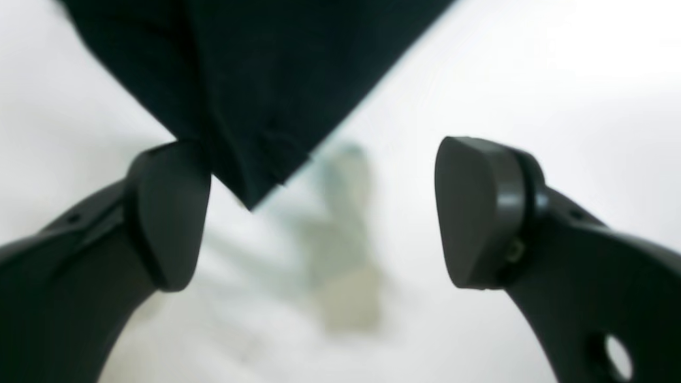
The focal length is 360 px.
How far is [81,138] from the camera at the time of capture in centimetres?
18.6

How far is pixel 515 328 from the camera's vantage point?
153mm

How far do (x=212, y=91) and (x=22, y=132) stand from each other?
133 millimetres

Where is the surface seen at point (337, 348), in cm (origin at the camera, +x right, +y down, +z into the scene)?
(-0.2, 7.3, 16.6)

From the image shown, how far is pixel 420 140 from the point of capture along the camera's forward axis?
0.159 metres

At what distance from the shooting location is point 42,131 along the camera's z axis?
0.190 meters

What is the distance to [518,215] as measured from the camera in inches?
2.82

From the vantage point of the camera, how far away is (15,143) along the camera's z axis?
0.193 m

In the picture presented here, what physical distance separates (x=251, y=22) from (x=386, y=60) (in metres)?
0.061

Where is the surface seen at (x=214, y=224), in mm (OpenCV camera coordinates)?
(-63, 17, 176)

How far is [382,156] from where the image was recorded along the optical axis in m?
0.162

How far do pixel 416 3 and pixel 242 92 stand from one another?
0.289ft

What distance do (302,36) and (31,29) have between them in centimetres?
16.8

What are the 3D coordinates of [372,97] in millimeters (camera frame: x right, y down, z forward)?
(14, -43, 161)

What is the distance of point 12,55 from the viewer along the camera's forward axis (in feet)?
0.639

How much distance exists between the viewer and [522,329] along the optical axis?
0.152 m

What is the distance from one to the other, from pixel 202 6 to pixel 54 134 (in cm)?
11.6

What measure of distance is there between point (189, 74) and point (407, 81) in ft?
0.320
